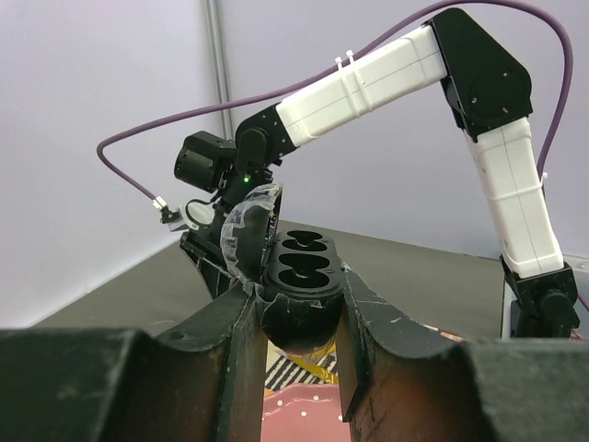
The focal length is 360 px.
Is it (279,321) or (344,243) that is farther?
(344,243)

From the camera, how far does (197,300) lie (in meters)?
0.659

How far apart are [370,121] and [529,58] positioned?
0.312 m

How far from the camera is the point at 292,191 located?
38.96 inches

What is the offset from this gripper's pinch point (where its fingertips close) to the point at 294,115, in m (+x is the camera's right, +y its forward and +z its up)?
(-0.006, 0.248, 0.136)

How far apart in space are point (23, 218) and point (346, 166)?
662 mm

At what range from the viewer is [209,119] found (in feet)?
3.135

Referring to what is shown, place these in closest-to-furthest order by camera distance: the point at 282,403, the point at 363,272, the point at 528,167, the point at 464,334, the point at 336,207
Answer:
the point at 528,167 < the point at 282,403 < the point at 464,334 < the point at 363,272 < the point at 336,207

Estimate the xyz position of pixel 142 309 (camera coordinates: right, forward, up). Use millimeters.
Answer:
(-282, 641, -158)

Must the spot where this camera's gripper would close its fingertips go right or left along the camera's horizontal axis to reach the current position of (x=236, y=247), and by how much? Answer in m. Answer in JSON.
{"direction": "left", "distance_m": 0.019}

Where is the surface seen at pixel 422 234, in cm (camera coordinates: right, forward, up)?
(29.4, 85.3, -3.0)

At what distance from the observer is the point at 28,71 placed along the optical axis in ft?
1.909

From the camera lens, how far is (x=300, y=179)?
96.1 cm

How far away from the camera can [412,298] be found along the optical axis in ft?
2.078

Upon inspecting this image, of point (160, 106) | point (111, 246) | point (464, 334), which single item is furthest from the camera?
point (160, 106)

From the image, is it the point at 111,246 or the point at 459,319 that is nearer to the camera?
the point at 459,319

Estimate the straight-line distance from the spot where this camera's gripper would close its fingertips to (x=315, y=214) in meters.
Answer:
0.835

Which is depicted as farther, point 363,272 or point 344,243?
point 344,243

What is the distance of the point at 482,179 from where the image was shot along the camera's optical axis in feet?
1.326

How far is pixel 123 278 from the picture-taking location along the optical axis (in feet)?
2.432

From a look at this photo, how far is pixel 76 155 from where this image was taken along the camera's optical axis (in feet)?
2.204

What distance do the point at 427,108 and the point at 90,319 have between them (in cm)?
76.0

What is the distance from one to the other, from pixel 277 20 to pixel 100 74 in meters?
0.403

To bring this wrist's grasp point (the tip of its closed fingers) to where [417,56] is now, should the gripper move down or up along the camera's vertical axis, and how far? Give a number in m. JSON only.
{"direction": "up", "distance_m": 0.184}

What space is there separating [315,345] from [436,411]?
0.067 meters

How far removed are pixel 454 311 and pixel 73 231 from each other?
71.3cm

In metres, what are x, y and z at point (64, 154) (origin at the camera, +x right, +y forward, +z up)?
(-0.429, 0.652, 0.123)
